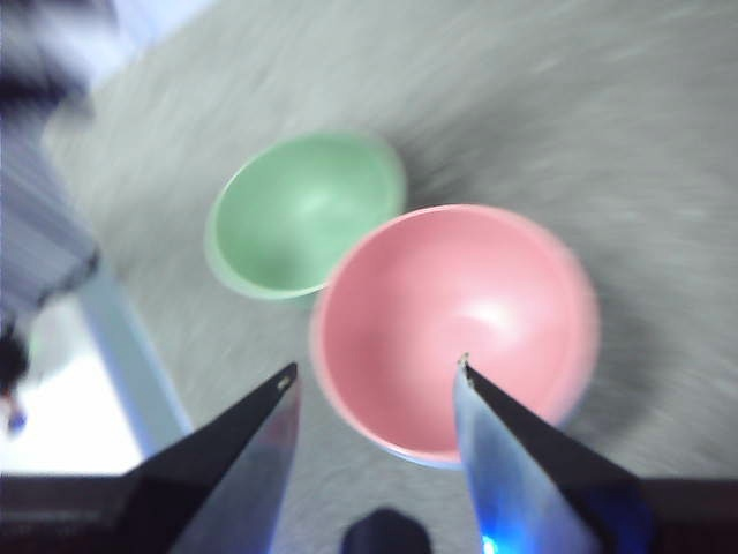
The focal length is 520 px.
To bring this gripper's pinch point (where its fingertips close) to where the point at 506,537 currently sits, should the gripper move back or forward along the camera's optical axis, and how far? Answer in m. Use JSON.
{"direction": "back", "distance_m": 0.037}

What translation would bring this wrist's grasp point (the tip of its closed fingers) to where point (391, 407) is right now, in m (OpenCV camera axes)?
(0.008, 0.055, 0.182)

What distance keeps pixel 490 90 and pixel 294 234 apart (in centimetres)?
22.4

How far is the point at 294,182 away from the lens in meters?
0.458

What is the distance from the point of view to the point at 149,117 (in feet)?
2.033

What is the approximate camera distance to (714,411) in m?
0.309

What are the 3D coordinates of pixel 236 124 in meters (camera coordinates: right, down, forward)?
(-0.153, -0.164, 0.565)

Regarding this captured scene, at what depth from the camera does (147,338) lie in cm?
45.4

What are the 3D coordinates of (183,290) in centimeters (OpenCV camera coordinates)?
(-17.5, 1.3, 46.9)

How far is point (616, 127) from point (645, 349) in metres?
0.189

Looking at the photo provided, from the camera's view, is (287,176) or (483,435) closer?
(483,435)

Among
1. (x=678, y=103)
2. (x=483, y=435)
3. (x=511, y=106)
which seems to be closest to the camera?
(x=483, y=435)

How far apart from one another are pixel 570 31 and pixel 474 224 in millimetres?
285

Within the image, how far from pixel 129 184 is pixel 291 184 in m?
0.223

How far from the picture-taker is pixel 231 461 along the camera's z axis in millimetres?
83

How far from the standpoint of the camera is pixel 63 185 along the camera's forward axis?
0.602m

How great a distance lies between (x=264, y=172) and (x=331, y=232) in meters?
0.076

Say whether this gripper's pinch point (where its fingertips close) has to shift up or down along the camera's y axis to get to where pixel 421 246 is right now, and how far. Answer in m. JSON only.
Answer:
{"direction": "up", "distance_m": 0.045}

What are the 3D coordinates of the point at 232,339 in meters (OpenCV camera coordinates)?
(-0.120, 0.053, 0.428)

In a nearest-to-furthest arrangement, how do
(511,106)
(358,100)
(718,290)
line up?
(718,290) < (511,106) < (358,100)

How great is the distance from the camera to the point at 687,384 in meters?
0.319

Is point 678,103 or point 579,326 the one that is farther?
point 678,103

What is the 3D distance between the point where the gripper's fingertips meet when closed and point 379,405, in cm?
18.5

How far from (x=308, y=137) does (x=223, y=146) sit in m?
0.159

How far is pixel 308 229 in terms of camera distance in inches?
18.00

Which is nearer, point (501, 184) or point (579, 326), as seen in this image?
point (579, 326)

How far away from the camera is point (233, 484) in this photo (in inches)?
3.30
